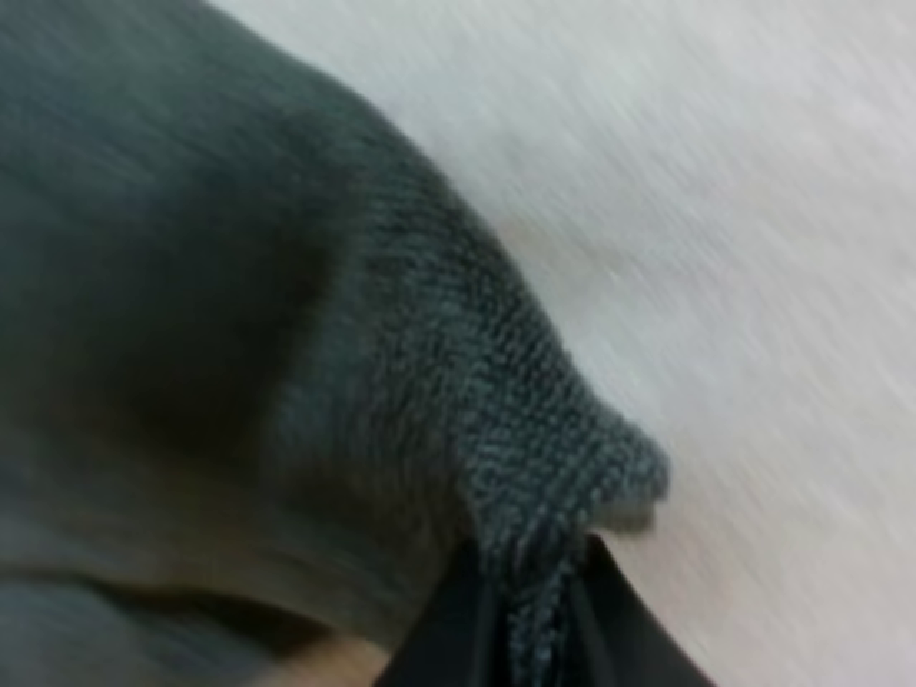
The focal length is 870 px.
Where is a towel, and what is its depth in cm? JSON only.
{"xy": [286, 331], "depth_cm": 23.6}
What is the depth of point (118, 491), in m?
0.23
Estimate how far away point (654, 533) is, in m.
0.28
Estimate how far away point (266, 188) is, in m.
0.24
